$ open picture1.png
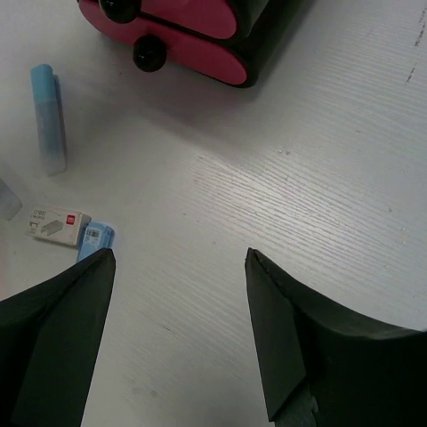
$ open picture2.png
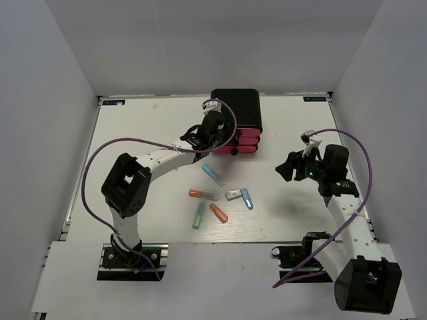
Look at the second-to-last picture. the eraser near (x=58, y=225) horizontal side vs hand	left
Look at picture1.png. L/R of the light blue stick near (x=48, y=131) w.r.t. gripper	left
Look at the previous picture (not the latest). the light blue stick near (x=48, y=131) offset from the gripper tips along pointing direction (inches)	7.9
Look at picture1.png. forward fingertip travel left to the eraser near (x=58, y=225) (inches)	4.4
